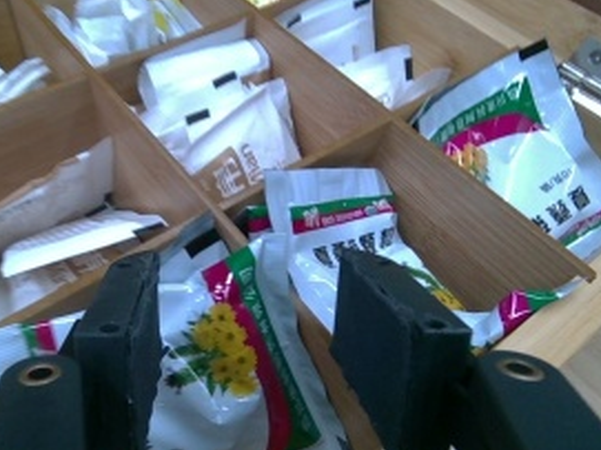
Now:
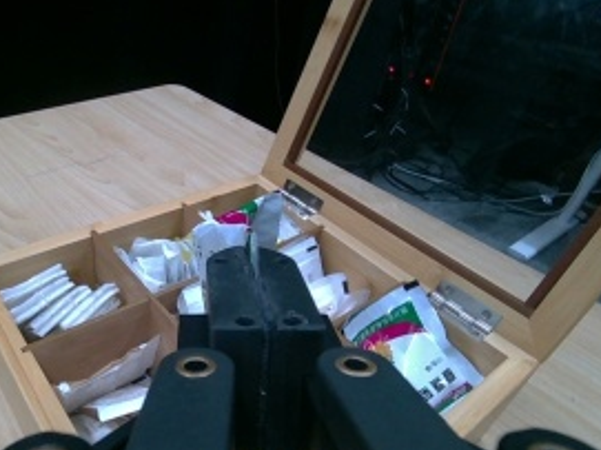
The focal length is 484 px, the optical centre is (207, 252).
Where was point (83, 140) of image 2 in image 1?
out of view
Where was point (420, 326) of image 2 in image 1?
[537, 122]
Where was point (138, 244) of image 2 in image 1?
[85, 3]
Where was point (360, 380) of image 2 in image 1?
on the gripper
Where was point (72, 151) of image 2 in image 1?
out of view
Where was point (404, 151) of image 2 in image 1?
out of view
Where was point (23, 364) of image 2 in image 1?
out of view
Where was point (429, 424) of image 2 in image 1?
on the gripper
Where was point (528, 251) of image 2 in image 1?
hidden
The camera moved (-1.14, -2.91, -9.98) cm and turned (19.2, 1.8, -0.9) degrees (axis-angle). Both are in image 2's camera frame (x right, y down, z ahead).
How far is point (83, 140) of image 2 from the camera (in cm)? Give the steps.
Match in image 1: out of view, so can't triangulate
Depth by eye: about 57.0 cm
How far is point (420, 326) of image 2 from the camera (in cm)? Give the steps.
Match in image 1: (537, 122)
Lens distortion: small
Without the rotation = (537, 122) rotated by (-19.2, -1.8, 0.9) degrees = (507, 293)
Parallax in x = 507 - 420 = 87 px
Pixels from centre = 507 - 207 = 300 px
Depth = (focal length * move right - pixels from centre * move ahead) / parallax = (484 * (-1.14) - 300 * (-9.98)) / 87 = (-551.76 - (-2994)) / 87 = 2442.24 / 87 = 28.1 cm
